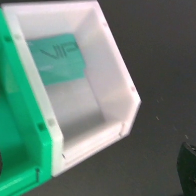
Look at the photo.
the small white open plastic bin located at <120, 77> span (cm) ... 18.6
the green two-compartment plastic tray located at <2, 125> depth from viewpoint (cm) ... 23.1
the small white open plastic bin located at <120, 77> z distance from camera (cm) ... 24.8
